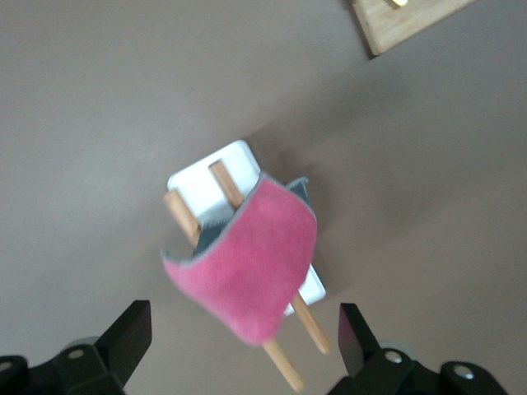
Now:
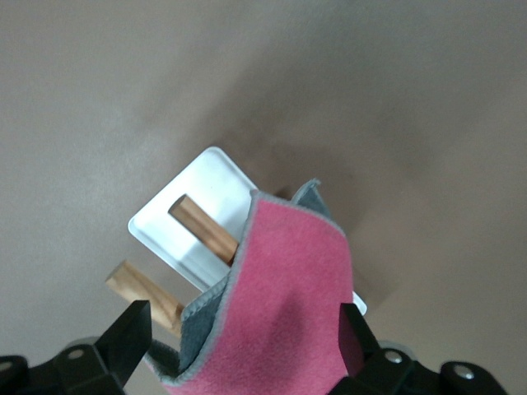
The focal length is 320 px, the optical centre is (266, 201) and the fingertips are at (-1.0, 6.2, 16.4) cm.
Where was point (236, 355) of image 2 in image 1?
[228, 258]
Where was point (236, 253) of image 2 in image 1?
[241, 204]
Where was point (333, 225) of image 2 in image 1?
[309, 209]
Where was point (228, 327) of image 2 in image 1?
[228, 240]
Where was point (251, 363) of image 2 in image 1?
[236, 266]
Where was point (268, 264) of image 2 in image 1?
[260, 216]
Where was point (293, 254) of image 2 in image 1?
[277, 215]
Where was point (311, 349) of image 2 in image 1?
[273, 273]
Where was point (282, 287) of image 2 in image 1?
[265, 231]
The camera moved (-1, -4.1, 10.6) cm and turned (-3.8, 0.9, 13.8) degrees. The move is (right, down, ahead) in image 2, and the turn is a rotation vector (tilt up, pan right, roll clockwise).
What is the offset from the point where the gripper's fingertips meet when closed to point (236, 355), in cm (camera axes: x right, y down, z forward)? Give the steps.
Match in image 1: (228, 258)
Lens distortion: small
With the camera's turn undone = (228, 258) rotated by (3.8, -0.9, -13.8) degrees = (235, 245)
Parallax in y = 245 - 355 = -110 px
Pixels from centre = 245 - 201 = 44 px
Depth = (focal length · move down - pixels from centre · move ahead) / parallax = (320 · (-4.1) - 44 · 10.6) / (-110) = (-1312 - 466.4) / (-110) = -1778.4 / (-110) = 16.2 cm
Right of the camera = (x - centre x) · depth / focal length = (236 - 266) · 16.2 / 320 = -1.5 cm
Down from the camera = (y - centre y) · depth / focal length = (355 - 201) · 16.2 / 320 = 7.8 cm
From the fingertips = (right, down, depth) - fingertips = (-1.5, 7.8, 16.2) - (-1.0, 6.2, 16.4) = (-0.5, 1.6, -0.2) cm
Between the fingers? maybe
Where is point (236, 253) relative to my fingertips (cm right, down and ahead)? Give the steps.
Match in image 1: (241, 204)
Lens distortion: small
With the camera's turn undone = (241, 204) rotated by (3.8, -0.9, -13.8) degrees = (235, 189)
Parallax in y = 189 - 253 = -64 px
Pixels from centre = 189 - 201 = -12 px
Depth = (focal length · move down - pixels from centre · move ahead) / parallax = (320 · (-4.1) - (-12) · 10.6) / (-64) = (-1312 - (-127.2)) / (-64) = -1184.8 / (-64) = 18.5 cm
Right of the camera = (x - centre x) · depth / focal length = (236 - 266) · 18.5 / 320 = -1.7 cm
Down from the camera = (y - centre y) · depth / focal length = (253 - 201) · 18.5 / 320 = 3.0 cm
From the fingertips = (right, down, depth) - fingertips = (-1.7, 3.0, 18.5) - (-1.0, 6.2, 16.4) = (-0.7, -3.2, 2.1) cm
Between the fingers? no
